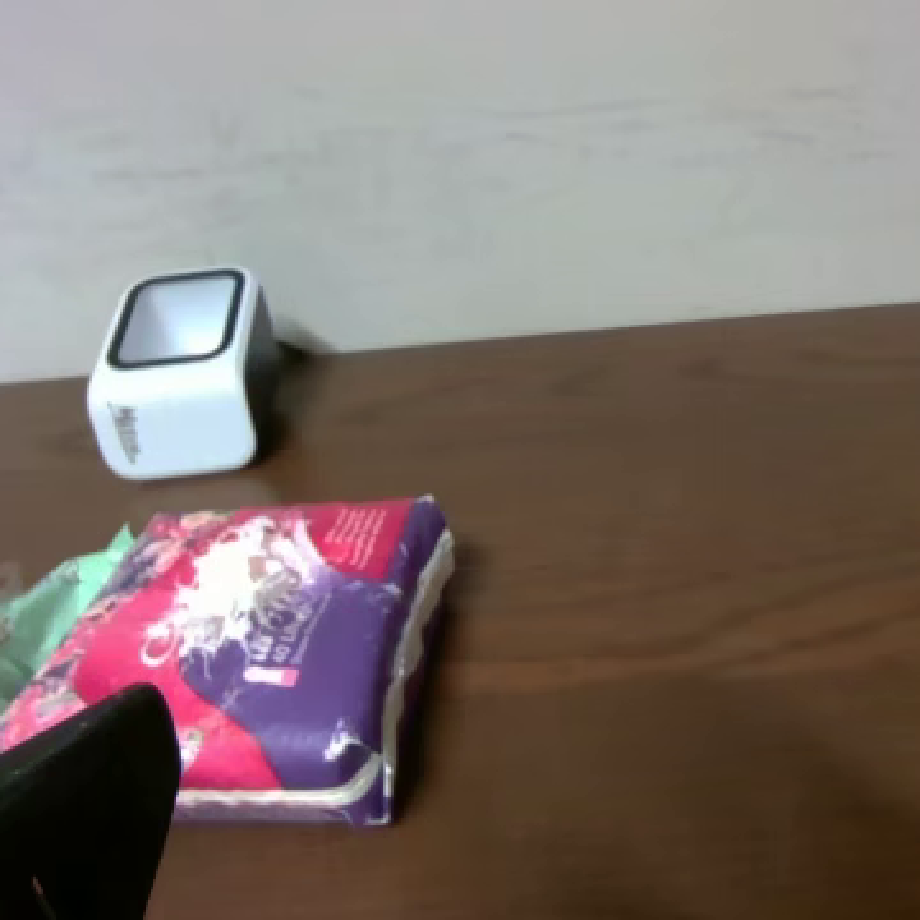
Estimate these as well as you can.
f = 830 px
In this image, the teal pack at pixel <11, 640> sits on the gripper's left.
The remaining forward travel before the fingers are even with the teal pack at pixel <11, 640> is 6.5in.
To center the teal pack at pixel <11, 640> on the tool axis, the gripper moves 8.0in left and 4.3in down.
